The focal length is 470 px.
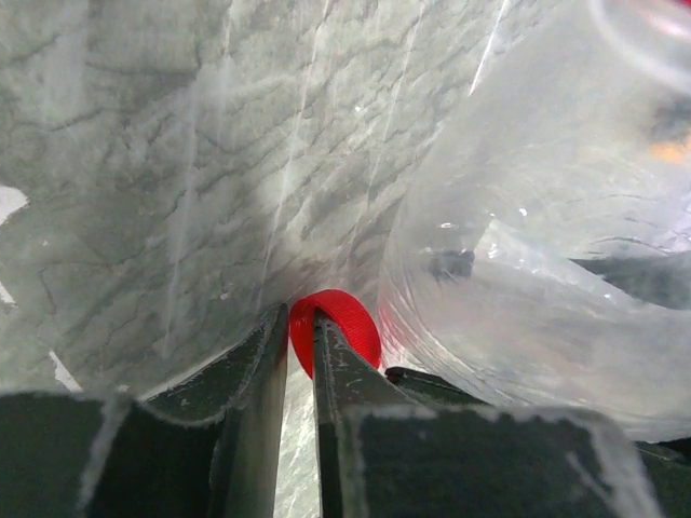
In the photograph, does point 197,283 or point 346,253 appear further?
point 346,253

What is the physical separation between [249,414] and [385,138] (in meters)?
0.098

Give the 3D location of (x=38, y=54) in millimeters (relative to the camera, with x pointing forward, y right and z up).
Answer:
(73, -50, 33)

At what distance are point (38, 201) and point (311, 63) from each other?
67 millimetres

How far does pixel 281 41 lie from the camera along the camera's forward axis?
0.103 metres

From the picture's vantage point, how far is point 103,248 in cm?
9.7

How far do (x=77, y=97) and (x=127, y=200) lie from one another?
0.076 feet

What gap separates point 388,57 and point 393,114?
0.018 metres

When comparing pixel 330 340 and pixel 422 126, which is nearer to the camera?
pixel 330 340

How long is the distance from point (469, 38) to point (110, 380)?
5.69 inches

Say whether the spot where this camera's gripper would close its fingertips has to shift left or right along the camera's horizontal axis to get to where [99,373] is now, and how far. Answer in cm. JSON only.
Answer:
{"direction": "left", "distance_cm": 4.7}

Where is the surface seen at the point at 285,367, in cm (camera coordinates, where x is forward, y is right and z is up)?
(15.0, -2.0, -3.5)

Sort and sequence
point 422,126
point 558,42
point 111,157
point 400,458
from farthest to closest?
point 558,42, point 422,126, point 111,157, point 400,458

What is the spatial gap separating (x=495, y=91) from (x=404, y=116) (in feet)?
0.189

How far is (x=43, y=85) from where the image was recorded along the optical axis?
7.5 cm

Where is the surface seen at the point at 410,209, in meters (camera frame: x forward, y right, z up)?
(0.174, 0.024, 0.018)

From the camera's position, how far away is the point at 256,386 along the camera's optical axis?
0.083 metres

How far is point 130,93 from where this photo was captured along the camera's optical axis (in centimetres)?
8.6

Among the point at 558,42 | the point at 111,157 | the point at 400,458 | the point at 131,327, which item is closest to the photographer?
the point at 400,458

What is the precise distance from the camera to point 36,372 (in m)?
0.101

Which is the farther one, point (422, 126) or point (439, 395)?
point (422, 126)

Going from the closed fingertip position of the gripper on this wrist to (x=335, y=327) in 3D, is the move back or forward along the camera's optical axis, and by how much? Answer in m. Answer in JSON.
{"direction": "back", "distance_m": 0.028}

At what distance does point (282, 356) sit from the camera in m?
0.132

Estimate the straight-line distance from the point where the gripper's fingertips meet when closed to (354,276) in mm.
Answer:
31

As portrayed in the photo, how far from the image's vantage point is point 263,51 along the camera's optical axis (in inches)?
3.98

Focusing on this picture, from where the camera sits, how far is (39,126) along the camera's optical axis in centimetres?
7.8

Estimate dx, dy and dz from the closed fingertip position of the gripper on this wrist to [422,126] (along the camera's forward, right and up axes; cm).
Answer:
(0.6, 4.0, 6.2)
